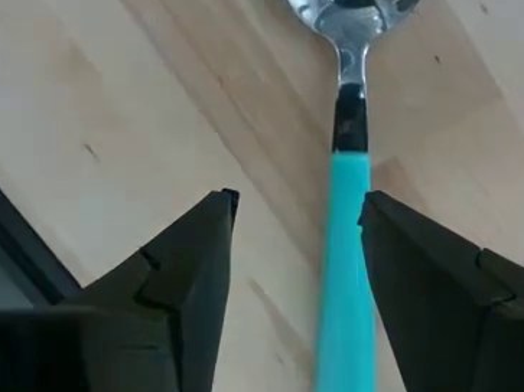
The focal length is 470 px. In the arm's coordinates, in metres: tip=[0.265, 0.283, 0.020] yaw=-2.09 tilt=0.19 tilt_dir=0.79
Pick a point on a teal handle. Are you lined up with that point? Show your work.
Teal handle: at (347, 239)
Spot straight below the gripper: (315, 173)
Gap right in the image ≈ 0.010 m
Gap up in the image ≈ -0.015 m
Image right, in the arm's axes = (cos(yaw), sin(yaw)) = (cos(-2.09), sin(-2.09)) = (-0.496, -0.868)
Image up, in the arm's axes = (-sin(yaw), cos(yaw)) = (0.868, -0.496)
Move = gap right · image right + gap up · image up = 0.010 · (-0.496, -0.868) + (-0.015) · (0.868, -0.496) = (-0.018, -0.001) m
Goal = tip + move = (0.265, 0.283) + (-0.018, -0.001) = (0.247, 0.282) m
Distance to move = √((-0.018)² + (-0.001)²) = 0.018 m
Lined up (within 0.02 m)? 0.018 < 0.02, so yes
